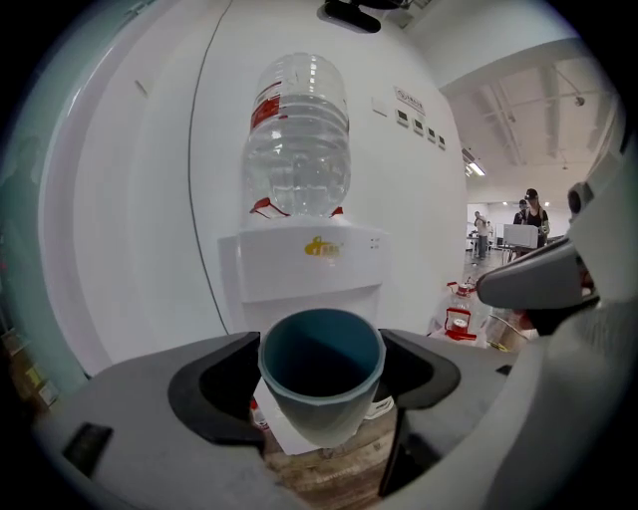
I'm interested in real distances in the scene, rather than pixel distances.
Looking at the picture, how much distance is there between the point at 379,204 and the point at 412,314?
0.685 m

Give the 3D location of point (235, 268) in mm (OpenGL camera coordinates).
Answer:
(-117, -18, -193)

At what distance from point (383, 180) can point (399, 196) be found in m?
0.117

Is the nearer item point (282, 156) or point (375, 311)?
point (282, 156)

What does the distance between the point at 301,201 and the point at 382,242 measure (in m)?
0.176

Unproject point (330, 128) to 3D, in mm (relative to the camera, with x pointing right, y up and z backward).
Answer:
(21, 261, -257)

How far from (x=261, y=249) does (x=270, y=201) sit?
12.4 cm

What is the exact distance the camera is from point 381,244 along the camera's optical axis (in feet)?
0.870

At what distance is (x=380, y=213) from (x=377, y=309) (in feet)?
1.490

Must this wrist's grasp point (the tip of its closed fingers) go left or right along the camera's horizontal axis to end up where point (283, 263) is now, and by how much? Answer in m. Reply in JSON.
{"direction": "left", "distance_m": 0.061}

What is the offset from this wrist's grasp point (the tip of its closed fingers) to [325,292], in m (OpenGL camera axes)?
(0.000, -0.007, -0.129)

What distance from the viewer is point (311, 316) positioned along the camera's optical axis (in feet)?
0.334

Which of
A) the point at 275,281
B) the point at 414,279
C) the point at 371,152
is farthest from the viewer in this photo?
the point at 414,279

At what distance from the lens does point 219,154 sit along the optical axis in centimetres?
37.1

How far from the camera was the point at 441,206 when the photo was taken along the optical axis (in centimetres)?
77.9

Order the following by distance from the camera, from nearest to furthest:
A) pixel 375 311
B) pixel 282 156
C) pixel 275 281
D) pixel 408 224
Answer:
pixel 275 281 < pixel 282 156 < pixel 375 311 < pixel 408 224

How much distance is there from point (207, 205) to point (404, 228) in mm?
809

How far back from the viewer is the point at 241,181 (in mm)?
410

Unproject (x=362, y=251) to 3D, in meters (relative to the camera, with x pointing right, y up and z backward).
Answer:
(0.072, 0.006, -0.252)

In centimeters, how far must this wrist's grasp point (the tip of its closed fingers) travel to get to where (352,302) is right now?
20.6

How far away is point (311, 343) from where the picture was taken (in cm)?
10.3

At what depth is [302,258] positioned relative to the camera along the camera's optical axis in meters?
0.219

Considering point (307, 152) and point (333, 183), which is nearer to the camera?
point (307, 152)

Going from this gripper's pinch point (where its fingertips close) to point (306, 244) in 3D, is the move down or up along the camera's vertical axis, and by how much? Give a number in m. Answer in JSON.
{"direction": "up", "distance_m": 0.069}

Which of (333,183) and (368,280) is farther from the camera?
(333,183)

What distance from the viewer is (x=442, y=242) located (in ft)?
2.698

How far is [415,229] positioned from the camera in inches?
27.87
